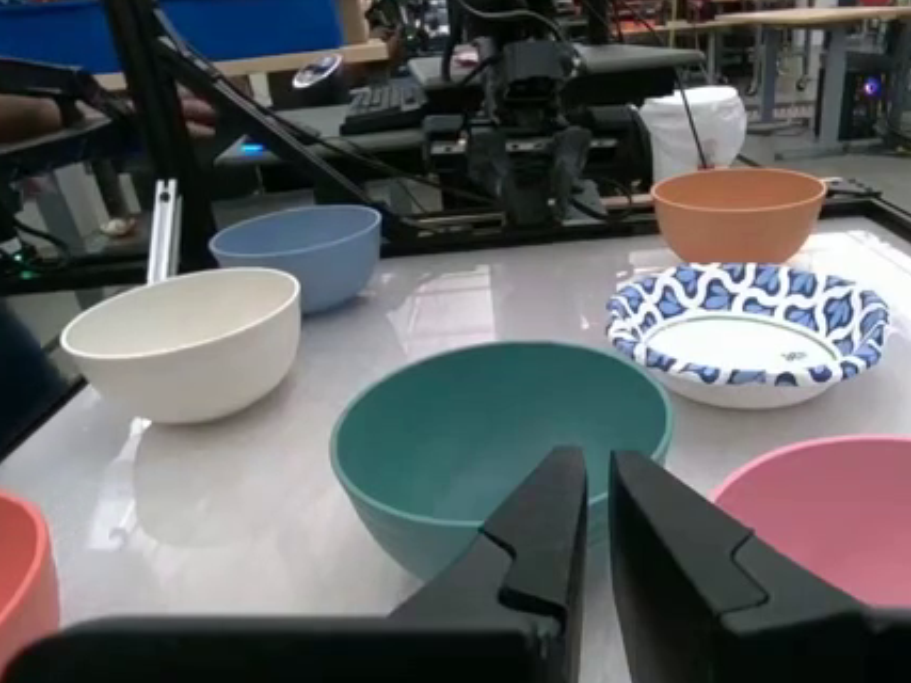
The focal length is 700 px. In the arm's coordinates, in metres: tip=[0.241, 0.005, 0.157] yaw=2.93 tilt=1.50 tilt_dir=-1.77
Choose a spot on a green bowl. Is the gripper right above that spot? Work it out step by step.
Green bowl: at (500, 447)
Where the gripper would land: below the image
Gap right in the image ~ -0.039 m
Gap up in the image ~ 0.239 m
Image right, in the arm's axes = (cos(yaw), sin(yaw)) = (cos(2.93), sin(2.93)) = (-0.978, 0.210)
Image up, in the arm's axes = (-sin(yaw), cos(yaw)) = (-0.210, -0.978)
Move = gap right * image right + gap up * image up = -0.039 * (-0.978, 0.210) + 0.239 * (-0.210, -0.978) = (-0.012, -0.242) m
New position = tip + move = (0.241, 0.005) + (-0.012, -0.242) = (0.229, -0.237) m
Length of the move = sqrt((-0.012)**2 + (-0.242)**2) = 0.242 m
Lined up (within 0.02 m)? 0.242 >= 0.02, so no
